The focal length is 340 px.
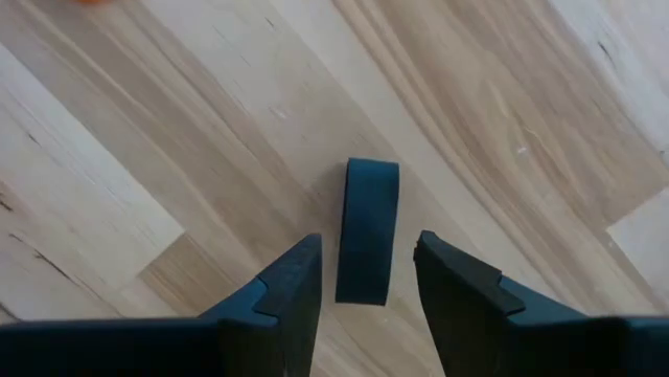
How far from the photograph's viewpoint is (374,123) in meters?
0.132

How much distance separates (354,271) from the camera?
0.121 m

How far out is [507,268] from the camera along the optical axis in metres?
0.142

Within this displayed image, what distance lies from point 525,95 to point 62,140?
0.184m

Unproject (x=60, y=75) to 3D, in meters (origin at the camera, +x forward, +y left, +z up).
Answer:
(0.131, 0.110, 0.044)

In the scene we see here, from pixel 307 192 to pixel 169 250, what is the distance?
6.5 centimetres

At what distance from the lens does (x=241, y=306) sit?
0.196ft

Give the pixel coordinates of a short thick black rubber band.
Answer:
[366,230]

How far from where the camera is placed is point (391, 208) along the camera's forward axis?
0.119 meters

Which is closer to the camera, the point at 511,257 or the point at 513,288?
the point at 513,288

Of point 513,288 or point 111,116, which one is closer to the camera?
point 513,288

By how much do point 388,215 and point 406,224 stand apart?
0.92 inches

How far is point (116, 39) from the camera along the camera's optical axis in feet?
0.421

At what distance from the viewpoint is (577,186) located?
13.4cm

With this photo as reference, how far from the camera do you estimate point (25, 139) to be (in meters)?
0.137

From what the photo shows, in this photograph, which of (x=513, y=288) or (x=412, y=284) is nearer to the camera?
(x=513, y=288)

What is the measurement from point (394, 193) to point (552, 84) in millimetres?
74

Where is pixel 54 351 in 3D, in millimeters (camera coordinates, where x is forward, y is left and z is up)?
(34, 29, -16)
